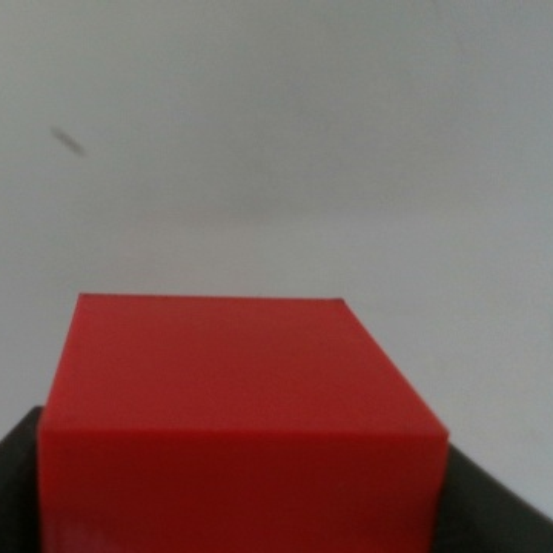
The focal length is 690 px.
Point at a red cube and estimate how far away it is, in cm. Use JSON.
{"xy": [243, 437], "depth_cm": 9.2}
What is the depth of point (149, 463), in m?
0.09
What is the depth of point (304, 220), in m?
0.20
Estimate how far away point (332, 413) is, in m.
0.10
